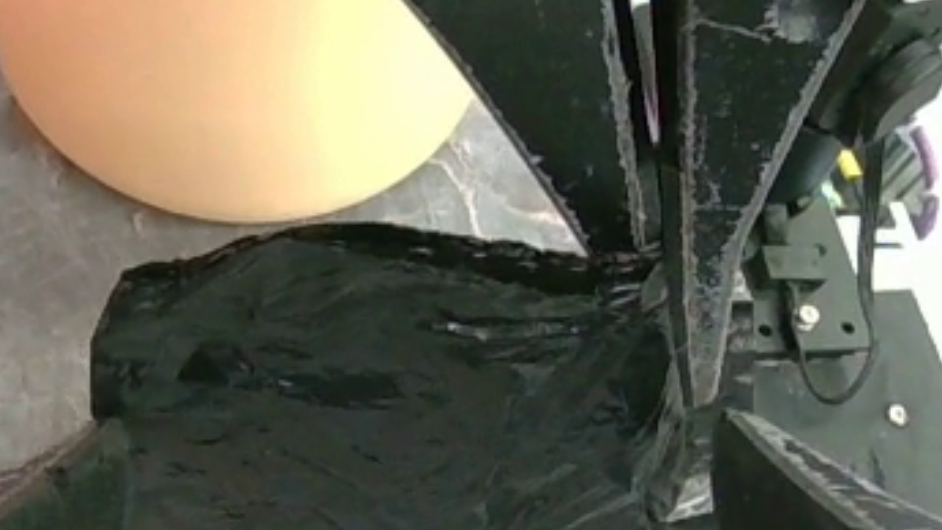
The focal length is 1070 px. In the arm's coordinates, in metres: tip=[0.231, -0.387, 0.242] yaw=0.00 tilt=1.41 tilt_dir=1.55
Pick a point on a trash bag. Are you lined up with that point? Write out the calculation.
Trash bag: at (410, 443)
Where the gripper would land if lowered straight down: (416, 444)
Gap right in the picture ≈ 0.000 m
Gap up in the picture ≈ 0.004 m
Picture right, in the arm's axes = (cos(yaw), sin(yaw)) = (cos(0.00), sin(0.00)) = (1.000, 0.000)
Picture up, in the arm's axes = (-sin(yaw), cos(yaw)) = (0.000, 1.000)
Move = gap right × picture right + gap up × picture up = 0.000 × (1.000, 0.000) + 0.004 × (0.000, 1.000) = (0.000, 0.004) m
New position = tip + move = (0.231, -0.387) + (0.000, 0.004) = (0.231, -0.383) m
Distance to move = √(0.000² + 0.004²) = 0.004 m
Lined up (within 0.02 m)? 0.004 < 0.02, so yes
